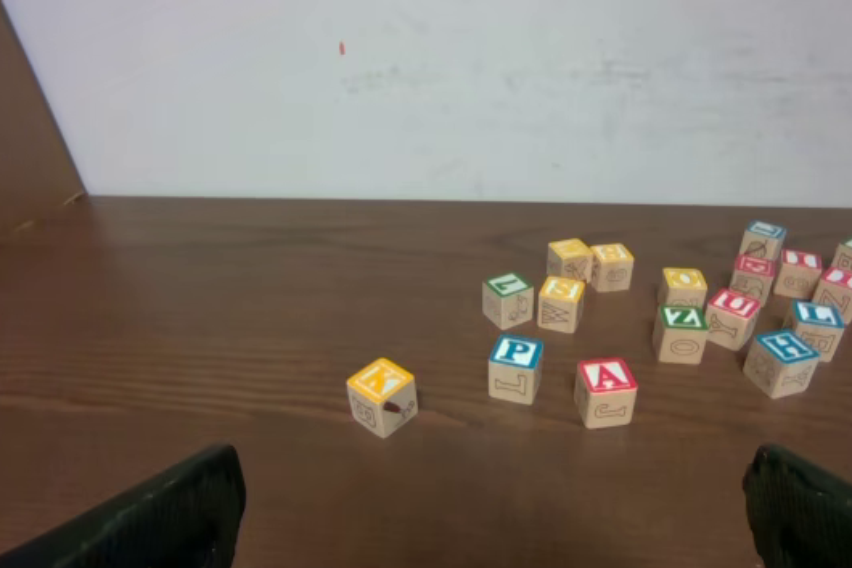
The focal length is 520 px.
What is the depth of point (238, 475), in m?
0.097
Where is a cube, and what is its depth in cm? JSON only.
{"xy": [513, 362], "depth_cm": 32.7}
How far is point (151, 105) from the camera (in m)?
0.588
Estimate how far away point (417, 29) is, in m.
0.531
